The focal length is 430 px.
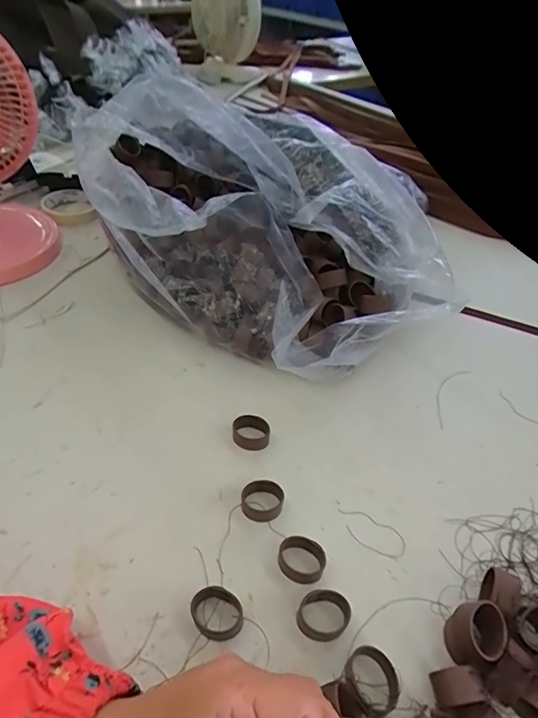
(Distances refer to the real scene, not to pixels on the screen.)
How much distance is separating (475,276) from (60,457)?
0.612 meters

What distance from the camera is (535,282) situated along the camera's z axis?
633mm

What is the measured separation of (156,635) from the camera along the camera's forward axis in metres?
0.291

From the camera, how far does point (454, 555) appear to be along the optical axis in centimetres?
34.1

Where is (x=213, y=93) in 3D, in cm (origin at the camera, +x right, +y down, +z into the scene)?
(-16.0, -76.6, 123.4)

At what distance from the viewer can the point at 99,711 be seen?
0.661 feet

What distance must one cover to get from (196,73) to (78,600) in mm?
1291

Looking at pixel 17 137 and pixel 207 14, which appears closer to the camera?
pixel 17 137

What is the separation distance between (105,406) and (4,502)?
118mm

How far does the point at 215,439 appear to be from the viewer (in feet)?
1.354

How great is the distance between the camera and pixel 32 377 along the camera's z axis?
44.6 centimetres

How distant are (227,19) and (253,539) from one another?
1291mm

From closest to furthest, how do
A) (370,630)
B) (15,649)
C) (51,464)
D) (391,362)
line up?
(15,649) < (370,630) < (51,464) < (391,362)

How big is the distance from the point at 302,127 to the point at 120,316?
35.9cm

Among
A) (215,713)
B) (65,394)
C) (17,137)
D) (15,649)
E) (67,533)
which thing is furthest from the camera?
(17,137)

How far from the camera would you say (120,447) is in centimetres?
39.8

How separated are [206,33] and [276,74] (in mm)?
253

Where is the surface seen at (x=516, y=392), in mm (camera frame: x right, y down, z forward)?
(268, 36, 463)

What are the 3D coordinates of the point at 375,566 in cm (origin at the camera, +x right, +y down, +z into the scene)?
(8.3, 16.1, 33.3)

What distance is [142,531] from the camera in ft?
1.130

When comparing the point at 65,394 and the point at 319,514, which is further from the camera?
the point at 65,394

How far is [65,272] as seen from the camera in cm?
58.3
